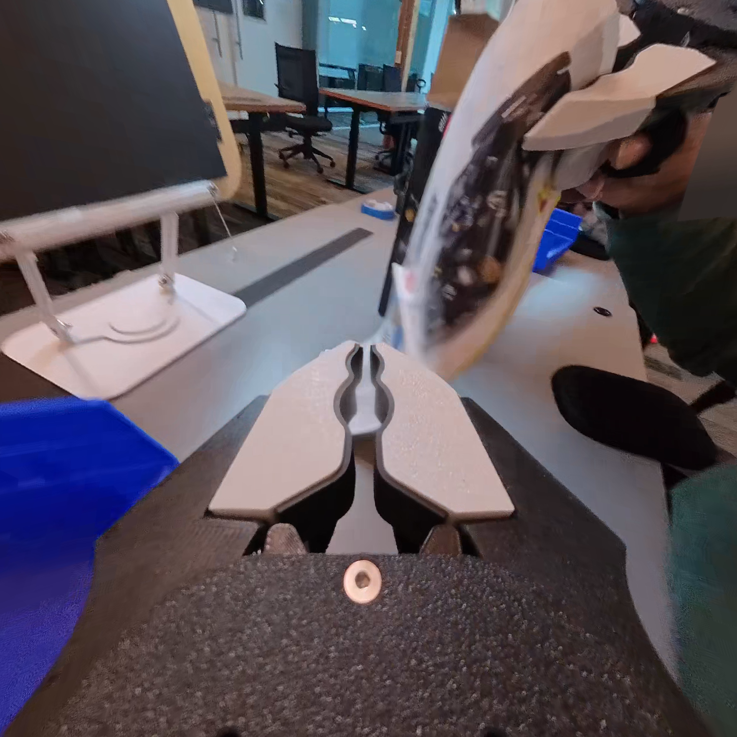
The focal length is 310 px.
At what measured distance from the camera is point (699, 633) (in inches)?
8.85

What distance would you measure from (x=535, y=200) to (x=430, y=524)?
18.2 centimetres

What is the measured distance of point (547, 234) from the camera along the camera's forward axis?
0.642m

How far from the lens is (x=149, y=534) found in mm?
58

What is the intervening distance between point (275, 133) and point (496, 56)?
5991 millimetres

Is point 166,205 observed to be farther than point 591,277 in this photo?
No

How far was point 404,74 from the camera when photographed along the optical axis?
14.501 feet

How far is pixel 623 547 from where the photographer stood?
0.927ft

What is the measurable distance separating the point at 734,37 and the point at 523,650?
26.9 cm

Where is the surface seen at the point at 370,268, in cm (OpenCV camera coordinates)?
(0.5, -19.5, 60.4)

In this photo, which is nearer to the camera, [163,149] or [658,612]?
[658,612]

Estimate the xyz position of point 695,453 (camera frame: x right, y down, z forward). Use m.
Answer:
(0.378, 0.098, 0.357)

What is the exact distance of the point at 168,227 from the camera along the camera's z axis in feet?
1.234

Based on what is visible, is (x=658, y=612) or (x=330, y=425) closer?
(x=330, y=425)

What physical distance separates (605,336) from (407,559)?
64.7 cm

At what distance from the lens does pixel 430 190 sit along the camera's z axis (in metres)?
0.179

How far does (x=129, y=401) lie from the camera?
32.1 centimetres

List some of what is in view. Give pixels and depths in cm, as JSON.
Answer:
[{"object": "booklet", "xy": [478, 199], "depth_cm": 16.1}, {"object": "white stand", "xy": [119, 319], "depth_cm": 39.0}, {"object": "black panel", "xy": [99, 99], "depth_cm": 26.0}]
